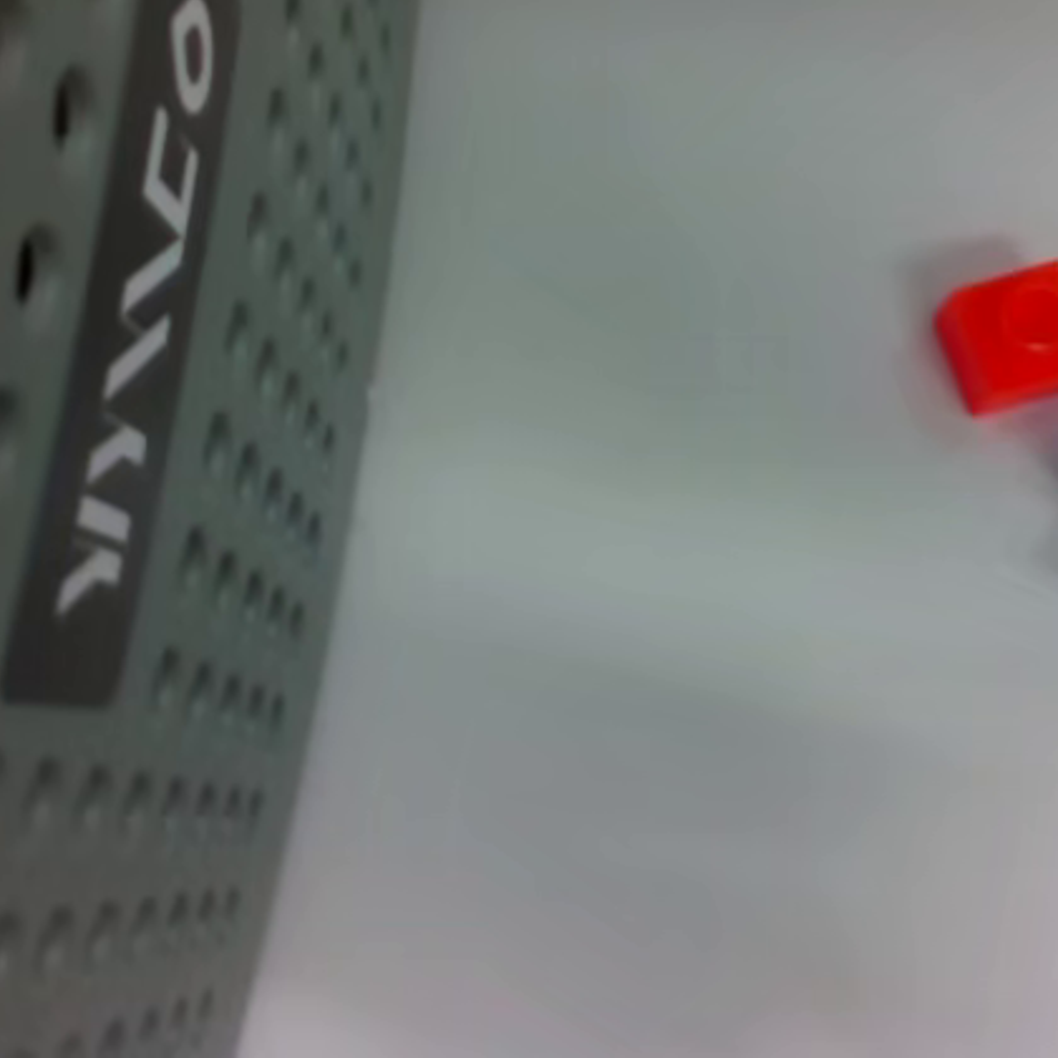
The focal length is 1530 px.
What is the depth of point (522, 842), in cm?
19.7
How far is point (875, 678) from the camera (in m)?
0.20
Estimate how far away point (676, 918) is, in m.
0.19
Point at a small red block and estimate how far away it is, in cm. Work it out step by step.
Position in the image: (1018, 338)
Edges: (998, 279), (1037, 396)
Size in the image = √((1037 - 998)² + (396 - 279)²) = 123 px
True size ≈ 1.6 cm
Distance from the camera = focal length · true size / size in the image = 1530 · 1.6 / 123 = 19.9 cm
